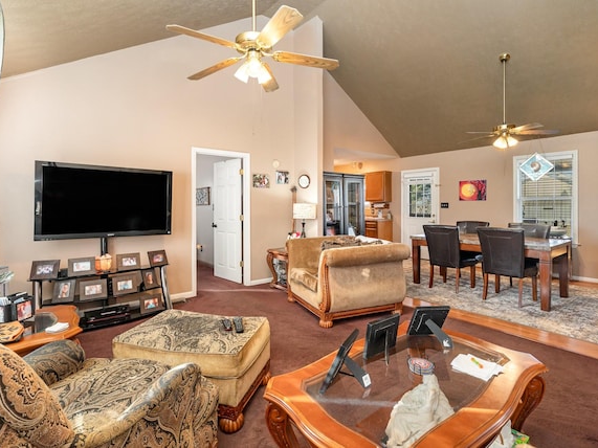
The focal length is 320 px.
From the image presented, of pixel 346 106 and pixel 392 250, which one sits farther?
pixel 346 106

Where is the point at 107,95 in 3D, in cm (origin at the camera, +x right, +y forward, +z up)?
(-218, 357, 146)

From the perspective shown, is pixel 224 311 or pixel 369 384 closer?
pixel 369 384

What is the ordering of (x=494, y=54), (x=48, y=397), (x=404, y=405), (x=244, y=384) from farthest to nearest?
1. (x=494, y=54)
2. (x=244, y=384)
3. (x=404, y=405)
4. (x=48, y=397)

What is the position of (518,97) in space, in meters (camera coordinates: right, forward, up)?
(3.34, 4.87, 1.91)

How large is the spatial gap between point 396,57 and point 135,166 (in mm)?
4236

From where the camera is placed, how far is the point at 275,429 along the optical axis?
4.41ft

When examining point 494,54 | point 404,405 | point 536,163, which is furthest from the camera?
point 536,163

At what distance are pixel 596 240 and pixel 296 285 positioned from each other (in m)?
4.84

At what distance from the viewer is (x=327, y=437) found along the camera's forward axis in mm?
1083

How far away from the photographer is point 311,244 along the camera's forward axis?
13.4 ft

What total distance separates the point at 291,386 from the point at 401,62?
17.3ft

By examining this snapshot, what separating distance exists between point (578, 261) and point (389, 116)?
4019 millimetres

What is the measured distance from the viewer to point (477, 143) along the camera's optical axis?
6085mm

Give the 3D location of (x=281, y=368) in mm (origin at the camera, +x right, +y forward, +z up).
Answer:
(-133, 2340, -1072)

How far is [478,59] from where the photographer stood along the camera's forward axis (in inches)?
179

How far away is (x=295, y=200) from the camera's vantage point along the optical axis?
525 centimetres

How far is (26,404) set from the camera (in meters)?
0.68

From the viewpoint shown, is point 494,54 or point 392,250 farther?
point 494,54

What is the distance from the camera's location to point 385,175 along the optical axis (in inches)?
292

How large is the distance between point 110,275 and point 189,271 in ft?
3.47

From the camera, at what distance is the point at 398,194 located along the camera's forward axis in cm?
748

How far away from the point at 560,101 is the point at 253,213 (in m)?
4.79
